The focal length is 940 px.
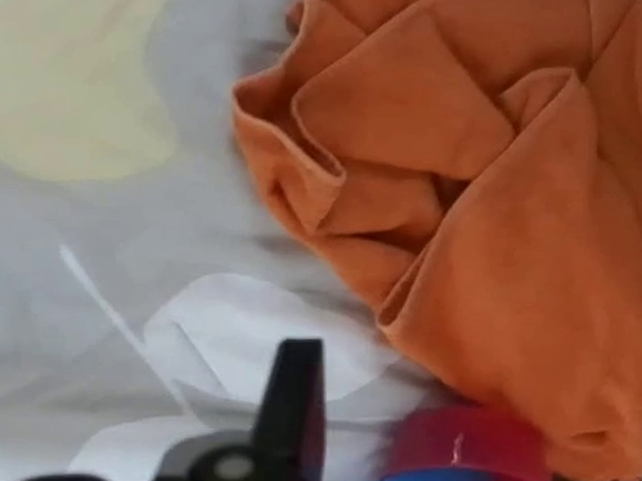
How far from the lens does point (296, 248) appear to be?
0.603 m

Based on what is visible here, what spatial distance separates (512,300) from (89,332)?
0.850 feet

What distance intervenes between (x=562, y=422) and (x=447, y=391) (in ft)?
0.255

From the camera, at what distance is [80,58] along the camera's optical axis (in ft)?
1.859

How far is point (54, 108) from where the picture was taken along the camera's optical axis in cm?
56.8

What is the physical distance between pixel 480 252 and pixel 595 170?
87mm

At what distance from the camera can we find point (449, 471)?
55.7cm

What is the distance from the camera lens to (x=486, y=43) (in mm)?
567

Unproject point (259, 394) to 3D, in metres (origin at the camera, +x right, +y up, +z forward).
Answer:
(-0.039, -0.100, 0.613)

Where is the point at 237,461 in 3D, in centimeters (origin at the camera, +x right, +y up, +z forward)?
(-1.0, -2.7, 11.6)

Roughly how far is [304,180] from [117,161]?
0.116 m

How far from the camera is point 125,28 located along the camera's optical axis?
0.569 meters

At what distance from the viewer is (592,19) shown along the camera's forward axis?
56.6 centimetres

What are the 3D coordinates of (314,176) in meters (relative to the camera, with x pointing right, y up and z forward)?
(-0.003, 0.036, 0.542)

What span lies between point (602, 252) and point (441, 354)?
0.117 meters

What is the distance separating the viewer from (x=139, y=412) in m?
0.595

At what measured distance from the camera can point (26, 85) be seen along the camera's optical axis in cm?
56.3

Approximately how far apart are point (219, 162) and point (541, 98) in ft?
0.658
